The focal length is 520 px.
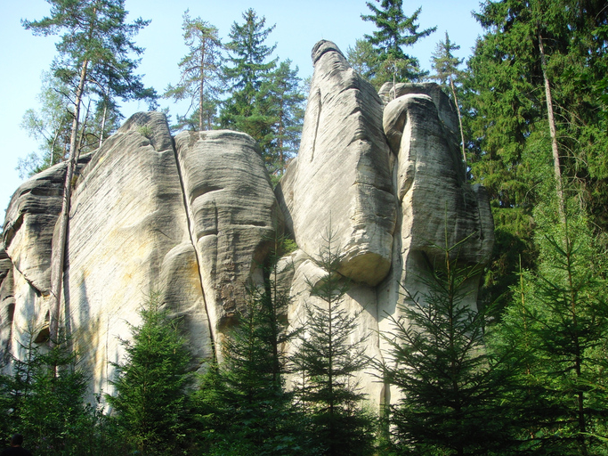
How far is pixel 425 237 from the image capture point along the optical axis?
44.2 feet

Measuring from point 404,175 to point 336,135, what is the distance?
2799mm

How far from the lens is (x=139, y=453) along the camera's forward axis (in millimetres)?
9908

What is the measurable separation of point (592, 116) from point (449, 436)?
656 inches

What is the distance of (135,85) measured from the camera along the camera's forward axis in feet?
72.9

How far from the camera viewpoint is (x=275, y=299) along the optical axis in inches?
438

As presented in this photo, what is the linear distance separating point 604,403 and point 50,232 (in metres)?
19.7

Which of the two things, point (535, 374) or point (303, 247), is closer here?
point (535, 374)

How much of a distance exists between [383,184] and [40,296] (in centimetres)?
1340

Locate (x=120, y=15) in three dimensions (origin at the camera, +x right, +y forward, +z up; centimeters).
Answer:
(-760, 2151, 880)

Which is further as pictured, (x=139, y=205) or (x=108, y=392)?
(x=139, y=205)

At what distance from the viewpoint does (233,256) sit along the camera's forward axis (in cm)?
1517

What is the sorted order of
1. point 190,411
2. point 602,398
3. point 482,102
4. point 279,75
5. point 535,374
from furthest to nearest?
point 279,75 > point 482,102 > point 190,411 > point 535,374 > point 602,398

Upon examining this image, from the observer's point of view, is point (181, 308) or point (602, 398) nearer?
point (602, 398)

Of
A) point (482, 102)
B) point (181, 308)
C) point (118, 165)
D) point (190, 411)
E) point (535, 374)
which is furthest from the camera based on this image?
point (482, 102)

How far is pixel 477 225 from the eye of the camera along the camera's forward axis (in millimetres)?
14166

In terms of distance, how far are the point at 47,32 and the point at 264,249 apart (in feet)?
42.9

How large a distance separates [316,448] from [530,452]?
3194mm

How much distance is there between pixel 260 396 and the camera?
9546 mm

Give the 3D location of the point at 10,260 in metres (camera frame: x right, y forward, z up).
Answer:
(-13.14, 23.26, -1.45)

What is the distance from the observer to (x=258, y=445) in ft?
29.2

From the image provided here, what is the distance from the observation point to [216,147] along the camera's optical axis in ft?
58.3

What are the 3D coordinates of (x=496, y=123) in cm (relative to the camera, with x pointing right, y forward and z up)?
(821, 2203, 446)
